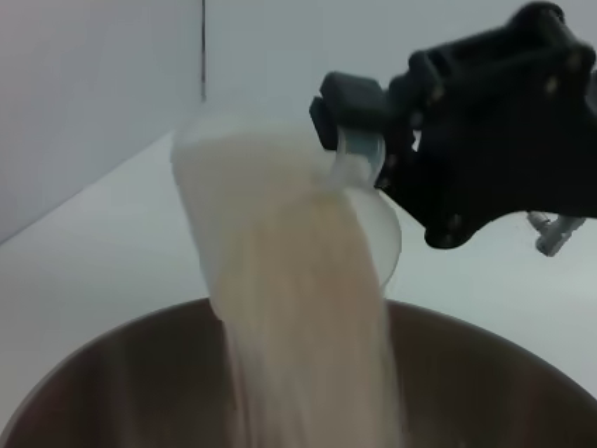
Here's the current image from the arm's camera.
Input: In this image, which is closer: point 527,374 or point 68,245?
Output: point 527,374
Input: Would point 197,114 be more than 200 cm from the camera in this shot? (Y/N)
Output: N
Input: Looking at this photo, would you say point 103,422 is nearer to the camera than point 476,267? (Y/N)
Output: Y
